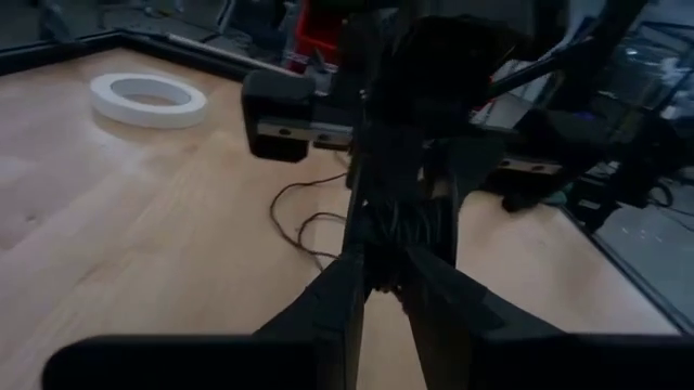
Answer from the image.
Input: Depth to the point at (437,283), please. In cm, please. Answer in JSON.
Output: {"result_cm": 7.7}
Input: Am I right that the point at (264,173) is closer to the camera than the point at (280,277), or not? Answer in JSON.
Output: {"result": false}
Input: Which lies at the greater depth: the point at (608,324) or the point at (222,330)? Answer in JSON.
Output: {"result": "point at (608,324)"}
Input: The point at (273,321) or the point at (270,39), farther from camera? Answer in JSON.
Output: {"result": "point at (270,39)"}
